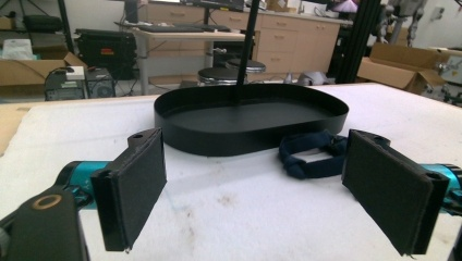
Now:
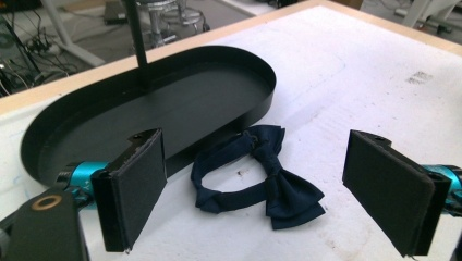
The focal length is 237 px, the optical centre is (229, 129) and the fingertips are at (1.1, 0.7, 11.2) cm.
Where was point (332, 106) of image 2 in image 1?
[403, 139]
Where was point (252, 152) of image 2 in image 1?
[332, 146]
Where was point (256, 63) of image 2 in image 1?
[328, 100]
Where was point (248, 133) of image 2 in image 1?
[328, 131]
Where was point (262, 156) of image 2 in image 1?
[341, 150]
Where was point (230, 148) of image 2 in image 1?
[312, 138]
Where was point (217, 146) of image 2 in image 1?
[300, 135]
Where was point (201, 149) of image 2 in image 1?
[284, 135]
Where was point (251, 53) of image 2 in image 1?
[324, 92]
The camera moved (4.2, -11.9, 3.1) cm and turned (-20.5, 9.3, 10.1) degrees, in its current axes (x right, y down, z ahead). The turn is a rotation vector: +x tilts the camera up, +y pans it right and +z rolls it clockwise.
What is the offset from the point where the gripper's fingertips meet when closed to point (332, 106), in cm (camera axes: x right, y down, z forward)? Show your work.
In image 1: (403, 139)
Lens distortion: small
Corrected for the turn = (403, 139) rotated by (20.5, -9.3, -10.1) degrees = (351, 28)
Parallax in y = 28 − 106 = -78 px
Pixels from centre = 28 − 129 = -101 px
Depth = (focal length × move down − pixels from centre × move ahead) ÷ parallax = (237 × (-11.9) − (-101) × 3.1) ÷ (-78) = (-2820.3 − (-313.1)) ÷ (-78) = -2507.2 ÷ (-78) = 32.1 cm
Right of the camera ≈ 14.1 cm
Down from the camera ≈ -3.3 cm
From the fingertips = (right, down, depth) − fingertips = (14.1, -3.3, 32.1) − (1.1, 0.7, 11.2) = (13.0, -4.0, 20.9) cm
Between the fingers? no
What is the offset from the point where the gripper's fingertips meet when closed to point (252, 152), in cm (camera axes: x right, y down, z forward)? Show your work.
In image 1: (332, 146)
Lens distortion: small
Corrected for the turn = (332, 146) rotated by (20.5, -9.3, -10.1) degrees = (287, 46)
Parallax in y = 46 − 152 = -106 px
Pixels from centre = 46 − 129 = -83 px
Depth = (focal length × move down − pixels from centre × move ahead) ÷ parallax = (237 × (-11.9) − (-83) × 3.1) ÷ (-106) = (-2820.3 − (-257.3)) ÷ (-106) = -2563 ÷ (-106) = 24.2 cm
Right of the camera = (x − centre x) × depth ÷ focal length = (252 − 229) × 24.2 ÷ 237 = 2.3 cm
Down from the camera = (y − centre y) × depth ÷ focal length = (152 − 129) × 24.2 ÷ 237 = 2.3 cm
From the fingertips = (right, down, depth) − fingertips = (2.3, 2.3, 24.2) − (1.1, 0.7, 11.2) = (1.2, 1.6, 13.0) cm
Between the fingers? no
